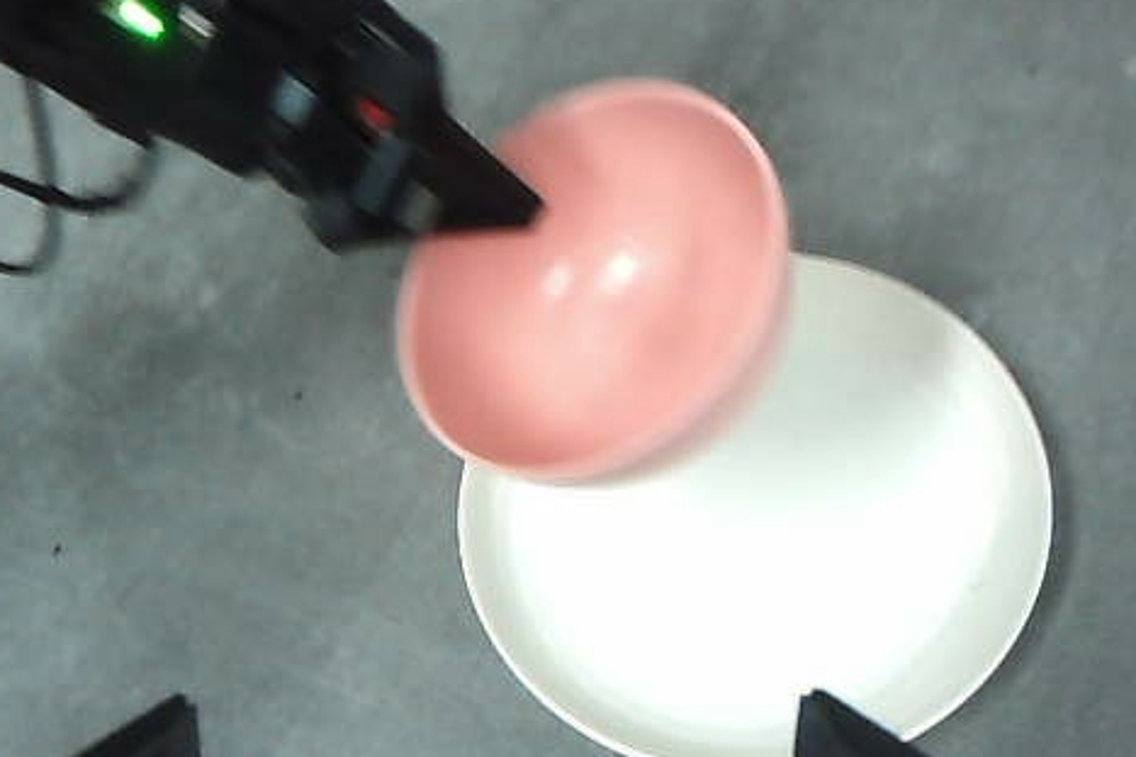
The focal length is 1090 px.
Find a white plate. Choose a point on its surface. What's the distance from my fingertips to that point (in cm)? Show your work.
Where the fingertips would meet: at (505, 729), depth ≈ 12.3 cm
White plate: at (852, 544), depth ≈ 38.7 cm
Forward = object depth - fingertip depth = 38.7 - 12.3 = 26.4 cm
Right of the fingertips ≈ 12.5 cm
Down from the fingertips ≈ -0.2 cm
Straight-line distance = √(forward² + right² + down²) = √(26.4² + 12.5² + (-0.2)²) = 29.2 cm
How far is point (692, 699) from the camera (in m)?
0.375
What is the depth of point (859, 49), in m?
0.502
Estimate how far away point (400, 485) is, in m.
0.448
